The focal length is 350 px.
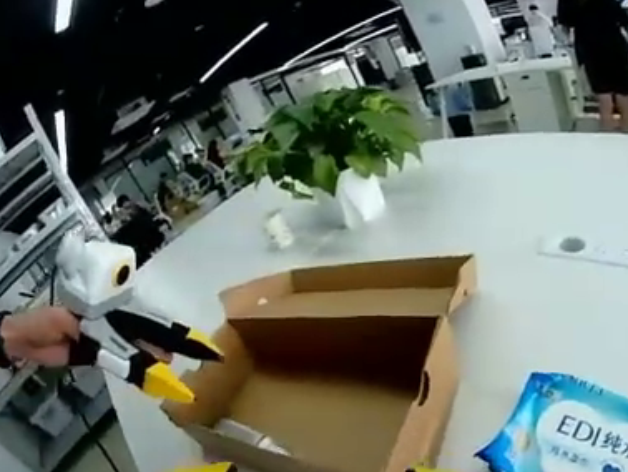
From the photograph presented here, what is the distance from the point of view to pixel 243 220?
50.53 inches

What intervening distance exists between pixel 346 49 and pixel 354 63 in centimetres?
32.4

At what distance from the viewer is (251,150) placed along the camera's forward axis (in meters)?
0.716

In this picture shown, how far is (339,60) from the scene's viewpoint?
18.939 feet

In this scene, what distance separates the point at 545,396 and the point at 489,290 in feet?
0.661

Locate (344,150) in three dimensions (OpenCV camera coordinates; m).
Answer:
(0.057, -0.165, 0.656)

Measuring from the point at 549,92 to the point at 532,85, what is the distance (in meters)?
0.156

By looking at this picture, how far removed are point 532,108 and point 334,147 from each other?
2.790 metres

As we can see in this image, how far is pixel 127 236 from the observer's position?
2.459 m

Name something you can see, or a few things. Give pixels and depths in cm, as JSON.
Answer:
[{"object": "blue wipes pack", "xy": [598, 459], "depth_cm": 14.7}]

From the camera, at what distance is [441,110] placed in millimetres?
3750

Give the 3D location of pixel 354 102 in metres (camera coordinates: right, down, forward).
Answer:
(0.078, -0.267, 0.656)

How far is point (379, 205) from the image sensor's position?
0.776 m

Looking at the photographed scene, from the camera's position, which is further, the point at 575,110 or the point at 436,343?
the point at 575,110

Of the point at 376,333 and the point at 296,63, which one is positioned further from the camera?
the point at 296,63

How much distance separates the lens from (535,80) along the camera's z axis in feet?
7.676

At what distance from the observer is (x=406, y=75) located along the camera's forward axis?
5391mm

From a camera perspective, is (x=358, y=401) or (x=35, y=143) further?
(x=35, y=143)
